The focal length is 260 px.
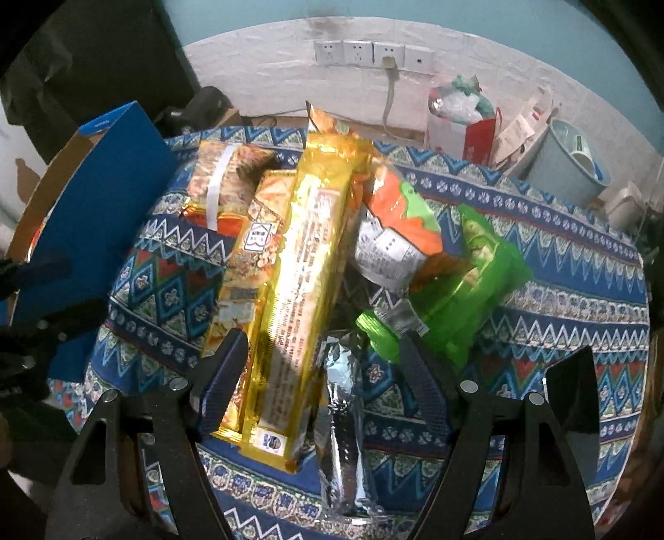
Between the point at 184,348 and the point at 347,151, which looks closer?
the point at 347,151

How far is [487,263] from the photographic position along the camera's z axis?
0.425ft

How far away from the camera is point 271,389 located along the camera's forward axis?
128mm

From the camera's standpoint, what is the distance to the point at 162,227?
220mm

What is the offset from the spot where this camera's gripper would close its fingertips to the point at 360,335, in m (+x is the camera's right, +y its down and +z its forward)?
(0.026, 0.009, 0.041)

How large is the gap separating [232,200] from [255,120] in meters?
0.896

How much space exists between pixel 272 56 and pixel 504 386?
37.53 inches

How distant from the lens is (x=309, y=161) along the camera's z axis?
0.470 feet

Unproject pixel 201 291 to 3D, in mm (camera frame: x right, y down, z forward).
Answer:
(-103, 20, 204)

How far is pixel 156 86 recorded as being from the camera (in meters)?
0.584

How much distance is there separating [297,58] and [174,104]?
0.489 m

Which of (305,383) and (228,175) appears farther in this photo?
(228,175)

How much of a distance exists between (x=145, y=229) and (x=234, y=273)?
14.8cm

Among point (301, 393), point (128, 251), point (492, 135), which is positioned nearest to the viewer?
point (301, 393)

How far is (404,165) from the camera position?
21.7 cm

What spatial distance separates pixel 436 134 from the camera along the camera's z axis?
0.518 m

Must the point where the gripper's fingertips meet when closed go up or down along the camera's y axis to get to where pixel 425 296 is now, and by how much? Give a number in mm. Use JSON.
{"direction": "up", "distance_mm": 19}

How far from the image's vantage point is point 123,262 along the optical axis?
0.220m

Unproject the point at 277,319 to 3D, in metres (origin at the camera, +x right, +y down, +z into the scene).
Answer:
(-0.023, 0.027, 0.131)

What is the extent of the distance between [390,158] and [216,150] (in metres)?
0.164

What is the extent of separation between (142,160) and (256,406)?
10.84 inches

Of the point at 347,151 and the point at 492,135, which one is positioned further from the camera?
the point at 492,135

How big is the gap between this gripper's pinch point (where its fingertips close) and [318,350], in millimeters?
11

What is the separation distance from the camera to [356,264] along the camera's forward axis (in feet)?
0.510

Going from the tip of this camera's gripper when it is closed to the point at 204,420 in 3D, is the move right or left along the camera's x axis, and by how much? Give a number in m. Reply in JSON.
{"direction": "left", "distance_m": 0.037}

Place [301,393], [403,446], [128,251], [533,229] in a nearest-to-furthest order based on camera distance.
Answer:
[301,393] < [403,446] < [533,229] < [128,251]

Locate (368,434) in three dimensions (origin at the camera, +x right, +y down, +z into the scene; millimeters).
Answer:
(34, 119, 154)
